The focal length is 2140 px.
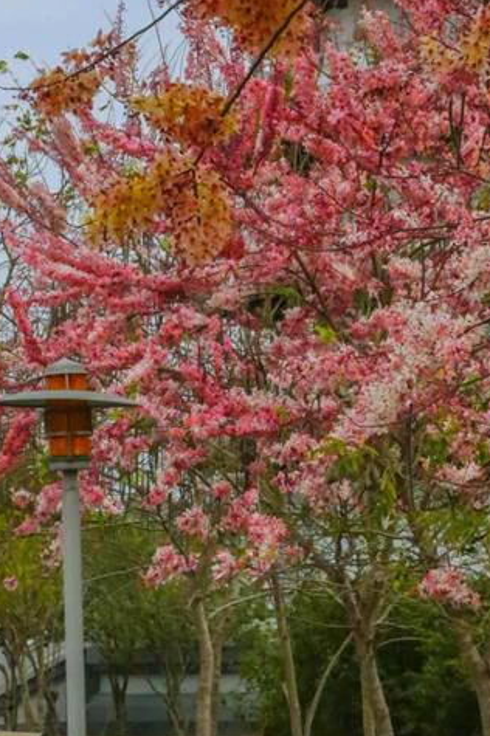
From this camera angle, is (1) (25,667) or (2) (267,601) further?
(1) (25,667)

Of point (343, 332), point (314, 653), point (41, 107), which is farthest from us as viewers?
point (314, 653)

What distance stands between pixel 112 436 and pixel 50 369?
822cm

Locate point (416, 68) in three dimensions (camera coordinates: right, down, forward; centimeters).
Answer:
(125, -218, 1557)

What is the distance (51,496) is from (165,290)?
3859 millimetres

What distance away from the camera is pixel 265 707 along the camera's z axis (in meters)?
31.9

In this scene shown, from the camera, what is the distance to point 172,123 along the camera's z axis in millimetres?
6097

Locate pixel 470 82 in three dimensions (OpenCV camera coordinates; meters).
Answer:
(1.39, -1.76, 13.11)

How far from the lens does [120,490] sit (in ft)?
80.8

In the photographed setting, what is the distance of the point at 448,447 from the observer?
1567 cm

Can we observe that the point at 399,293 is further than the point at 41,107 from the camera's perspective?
Yes

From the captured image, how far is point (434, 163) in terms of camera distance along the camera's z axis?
14.5 metres

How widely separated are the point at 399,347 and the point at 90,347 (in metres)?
5.21

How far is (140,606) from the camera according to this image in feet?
122

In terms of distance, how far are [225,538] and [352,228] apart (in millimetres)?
7851

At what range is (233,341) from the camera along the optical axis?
68.5 feet

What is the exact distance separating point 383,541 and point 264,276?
4016mm

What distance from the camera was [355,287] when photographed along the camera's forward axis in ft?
58.0

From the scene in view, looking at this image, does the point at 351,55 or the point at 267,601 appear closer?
the point at 351,55

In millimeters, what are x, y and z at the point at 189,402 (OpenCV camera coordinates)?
(-486, 302, 18979)

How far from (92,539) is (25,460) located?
9334 mm

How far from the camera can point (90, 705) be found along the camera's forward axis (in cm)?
4639

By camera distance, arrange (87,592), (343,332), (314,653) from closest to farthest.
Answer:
(343,332) < (314,653) < (87,592)
